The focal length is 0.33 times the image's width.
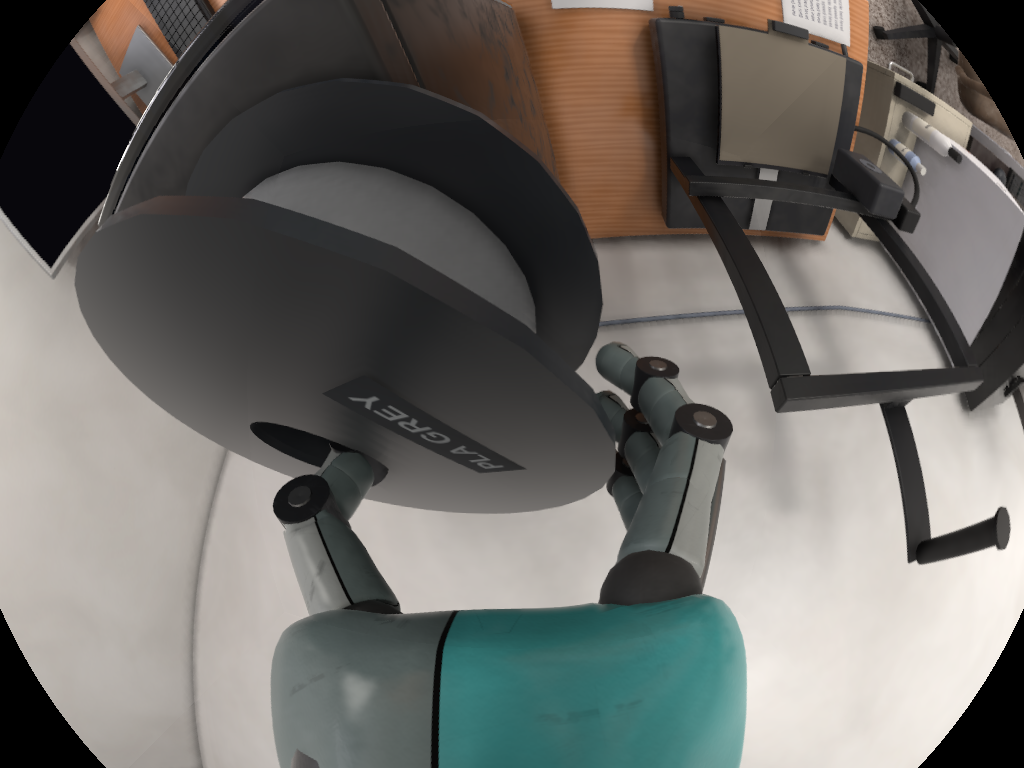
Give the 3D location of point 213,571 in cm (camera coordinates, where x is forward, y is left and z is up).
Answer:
(49.6, 72.6, -45.6)

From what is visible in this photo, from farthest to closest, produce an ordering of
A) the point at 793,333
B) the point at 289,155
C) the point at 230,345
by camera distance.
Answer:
the point at 793,333, the point at 289,155, the point at 230,345

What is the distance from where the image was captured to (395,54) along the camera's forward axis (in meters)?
0.063

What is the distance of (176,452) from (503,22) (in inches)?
40.43

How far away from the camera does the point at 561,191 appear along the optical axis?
0.080 m

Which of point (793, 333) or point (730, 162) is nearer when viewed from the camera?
point (793, 333)

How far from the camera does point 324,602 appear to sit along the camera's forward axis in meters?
0.049

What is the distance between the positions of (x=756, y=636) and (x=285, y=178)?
559 millimetres

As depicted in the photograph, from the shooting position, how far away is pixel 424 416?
0.063 metres

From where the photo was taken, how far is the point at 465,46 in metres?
0.113

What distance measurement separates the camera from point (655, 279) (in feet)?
1.901

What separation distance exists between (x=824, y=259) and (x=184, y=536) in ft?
5.481

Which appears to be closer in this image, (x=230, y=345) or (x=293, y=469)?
(x=230, y=345)

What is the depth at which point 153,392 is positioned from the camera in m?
0.081

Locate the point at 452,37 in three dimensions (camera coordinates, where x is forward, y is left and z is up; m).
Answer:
(0.098, 0.028, 0.166)

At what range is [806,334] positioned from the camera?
43.3 centimetres

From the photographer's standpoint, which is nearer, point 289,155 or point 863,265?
point 289,155

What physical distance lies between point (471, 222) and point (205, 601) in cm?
101.9

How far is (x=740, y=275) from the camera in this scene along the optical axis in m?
0.268

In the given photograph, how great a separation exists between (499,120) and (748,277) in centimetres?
26.5

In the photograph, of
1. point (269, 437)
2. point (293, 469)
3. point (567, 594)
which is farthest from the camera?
point (567, 594)

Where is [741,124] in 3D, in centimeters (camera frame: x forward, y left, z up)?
(30.5, -33.5, 37.9)

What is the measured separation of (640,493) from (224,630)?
0.921m
